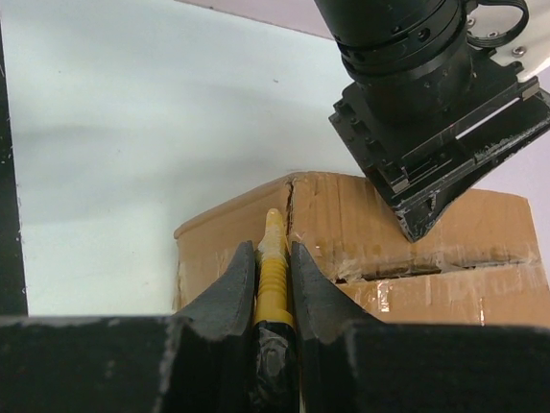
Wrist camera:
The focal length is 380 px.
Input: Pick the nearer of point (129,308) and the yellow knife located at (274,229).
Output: the yellow knife located at (274,229)
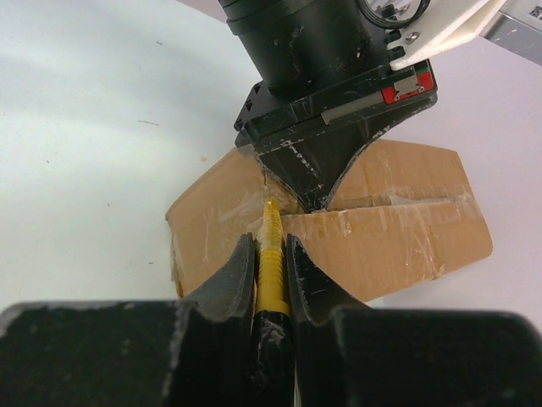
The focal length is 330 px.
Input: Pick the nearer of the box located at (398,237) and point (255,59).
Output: point (255,59)
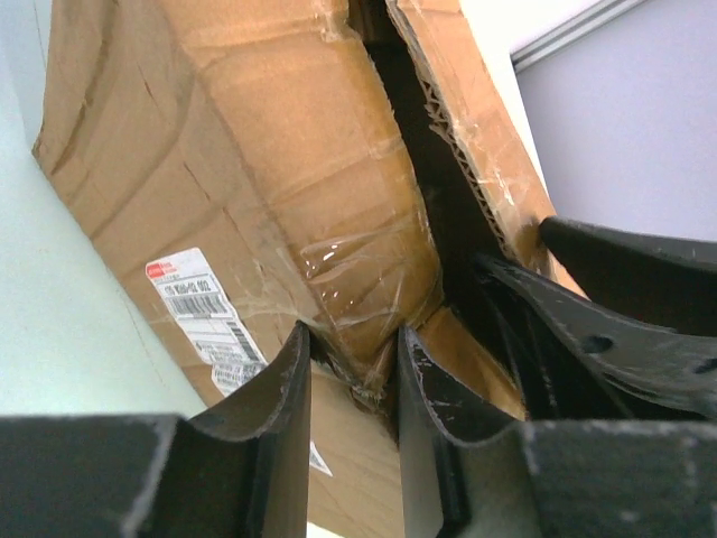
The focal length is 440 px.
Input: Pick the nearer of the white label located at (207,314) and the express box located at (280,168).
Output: the express box
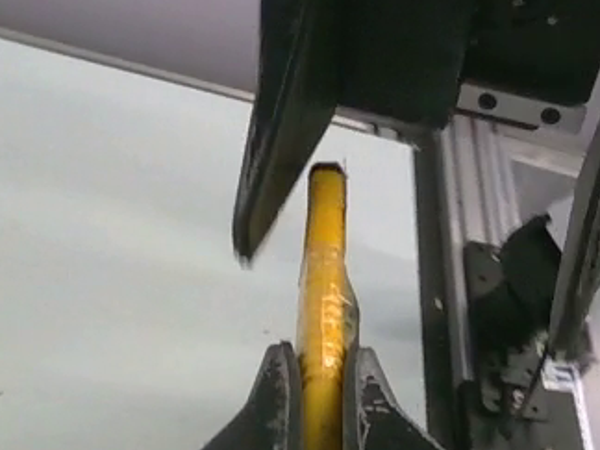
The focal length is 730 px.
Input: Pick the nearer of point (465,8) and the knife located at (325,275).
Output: the knife located at (325,275)
